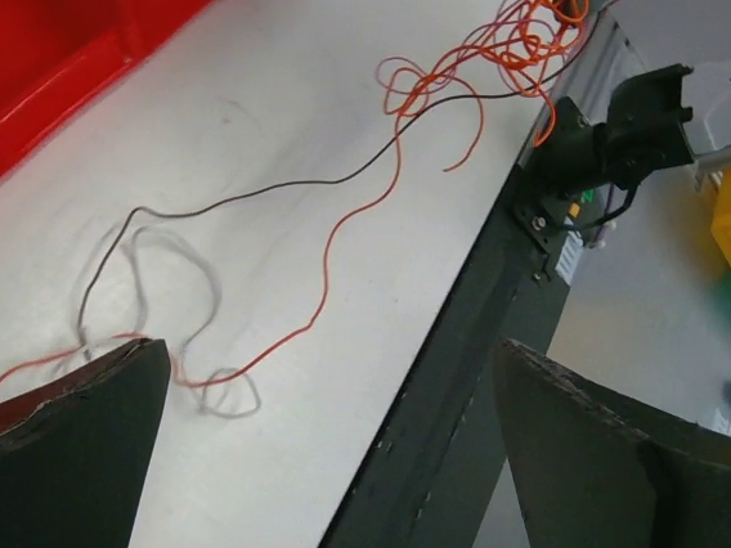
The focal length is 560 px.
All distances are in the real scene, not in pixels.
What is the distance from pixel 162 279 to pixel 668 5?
29.02 inches

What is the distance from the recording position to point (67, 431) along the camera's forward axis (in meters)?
0.092

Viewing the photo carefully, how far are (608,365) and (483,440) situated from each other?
0.713ft

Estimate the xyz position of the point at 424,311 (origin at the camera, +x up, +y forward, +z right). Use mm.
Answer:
(-32, 474, 48)

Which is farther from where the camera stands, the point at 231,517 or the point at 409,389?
the point at 409,389

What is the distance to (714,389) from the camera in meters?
0.767

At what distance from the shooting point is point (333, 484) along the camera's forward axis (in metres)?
0.393

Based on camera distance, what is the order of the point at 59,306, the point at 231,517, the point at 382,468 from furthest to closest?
the point at 382,468, the point at 231,517, the point at 59,306

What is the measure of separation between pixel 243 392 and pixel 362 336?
107 mm

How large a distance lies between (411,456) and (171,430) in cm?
19.3

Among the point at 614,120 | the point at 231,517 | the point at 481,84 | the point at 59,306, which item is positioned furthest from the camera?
the point at 481,84

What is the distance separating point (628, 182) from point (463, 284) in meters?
0.194

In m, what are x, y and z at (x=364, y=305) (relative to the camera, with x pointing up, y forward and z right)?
(-0.025, 0.437, -0.001)

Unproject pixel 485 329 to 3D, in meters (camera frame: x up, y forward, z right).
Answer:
(-0.051, 0.515, 0.108)

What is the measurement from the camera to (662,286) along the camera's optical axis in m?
0.728

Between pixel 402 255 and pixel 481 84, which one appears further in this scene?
pixel 481 84

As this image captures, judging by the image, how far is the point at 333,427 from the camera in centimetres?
40.1

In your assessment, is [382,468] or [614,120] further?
[614,120]

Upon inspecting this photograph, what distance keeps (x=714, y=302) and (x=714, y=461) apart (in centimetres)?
86.4

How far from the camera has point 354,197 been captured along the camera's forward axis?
0.451 metres

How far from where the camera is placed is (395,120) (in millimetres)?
493

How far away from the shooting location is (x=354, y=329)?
0.427m

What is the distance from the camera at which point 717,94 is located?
1.556ft
